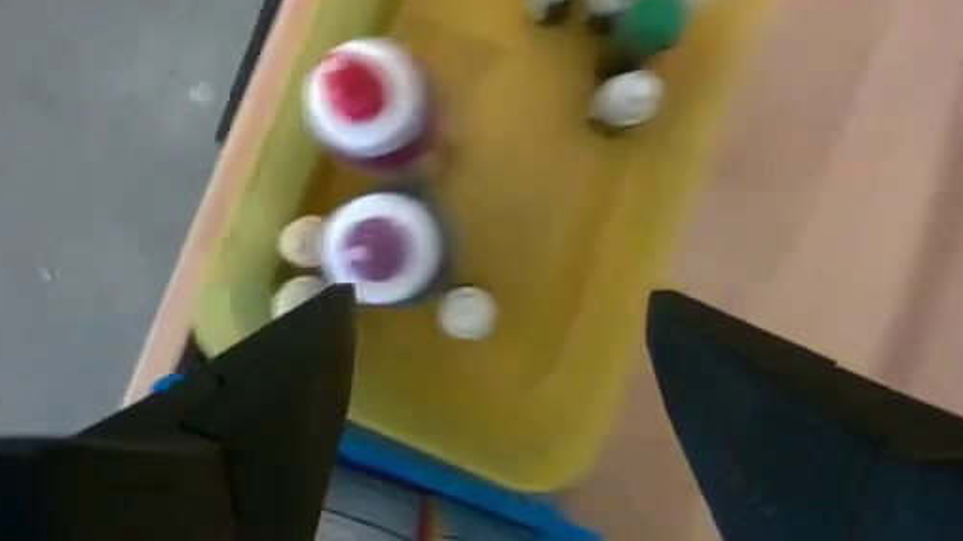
Ranking the objects by how close they appear to the image's bottom edge, closest first, does the green-capped bottle @ (654,19) rank above the pink cap @ (380,245)?
no

If a sheet slid horizontally across the camera's lens and covered the pink cap @ (380,245) before the green-capped bottle @ (654,19), which side did it come in from, left or right?
left

If a robot that mixes up left and right were told to grab the one on the left in this view, which of the green-capped bottle @ (654,19) or the red cap @ (358,90) would it grab?
the green-capped bottle

If paint floods the photo upward from the bottom, does the pink cap @ (380,245) stay clear of it longer than the green-capped bottle @ (654,19)?
no

